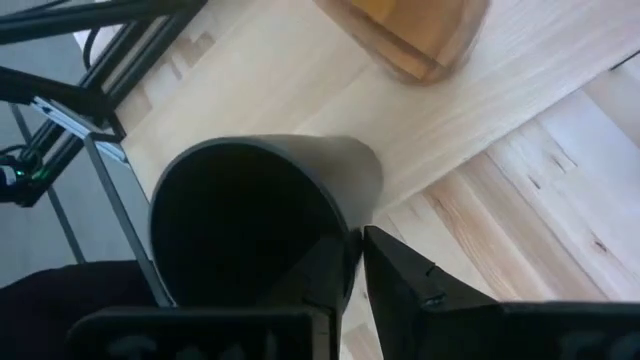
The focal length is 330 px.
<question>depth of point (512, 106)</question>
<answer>approximately 7.6 in</answer>
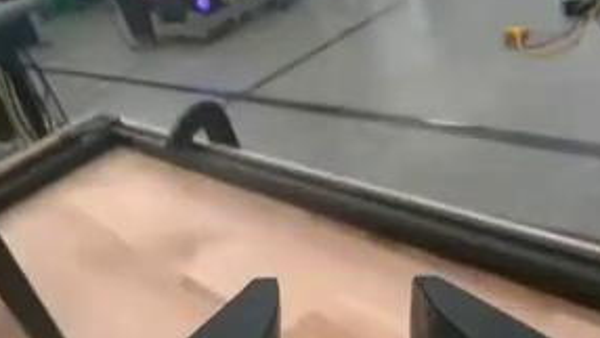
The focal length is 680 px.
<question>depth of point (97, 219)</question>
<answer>approximately 23.5 in</answer>
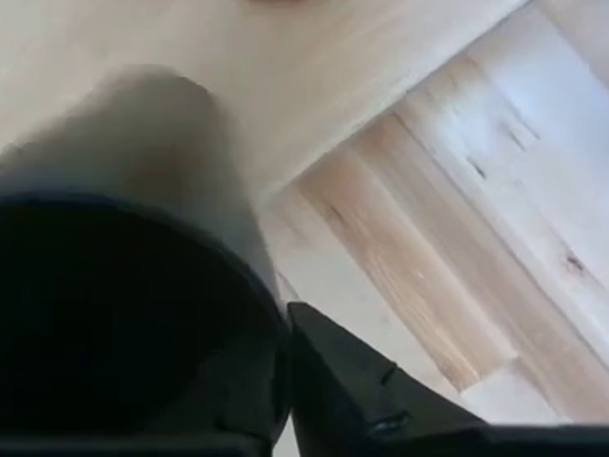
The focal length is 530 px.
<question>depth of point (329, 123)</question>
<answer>approximately 8.1 in</answer>
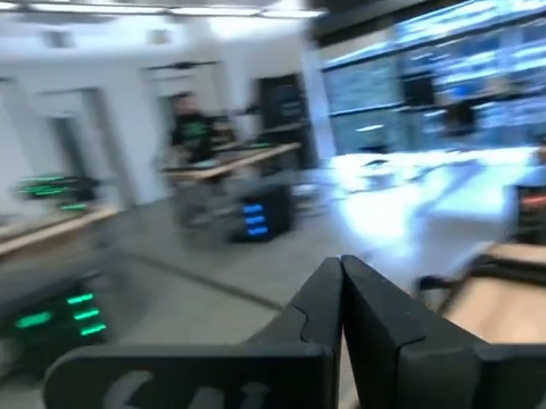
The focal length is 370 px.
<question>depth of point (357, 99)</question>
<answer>approximately 215.0 in</answer>
